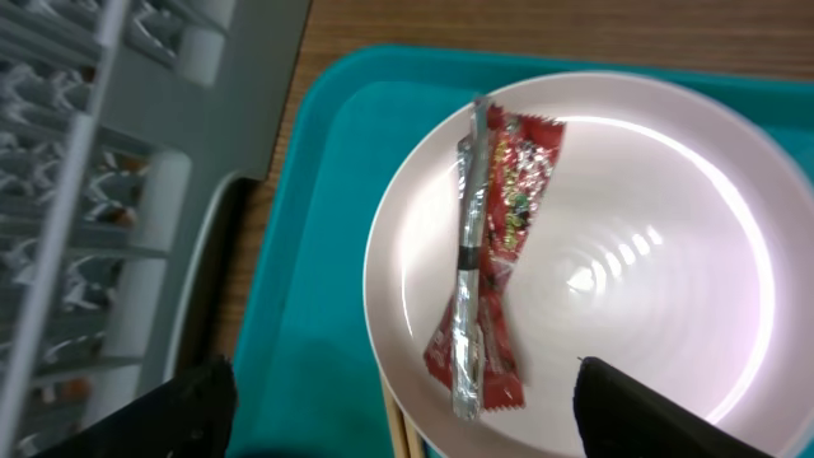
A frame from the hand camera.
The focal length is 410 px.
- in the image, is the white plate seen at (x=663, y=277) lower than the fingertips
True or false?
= False.
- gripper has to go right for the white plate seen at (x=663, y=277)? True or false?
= True.
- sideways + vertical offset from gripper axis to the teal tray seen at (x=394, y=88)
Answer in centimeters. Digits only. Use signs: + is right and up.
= [-0.6, 4.6]
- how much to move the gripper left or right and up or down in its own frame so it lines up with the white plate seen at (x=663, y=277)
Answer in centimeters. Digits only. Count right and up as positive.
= [11.3, -2.3]
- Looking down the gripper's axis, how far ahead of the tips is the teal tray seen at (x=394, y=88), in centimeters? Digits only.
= 17.2
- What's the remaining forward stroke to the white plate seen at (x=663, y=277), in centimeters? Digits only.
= 8.2
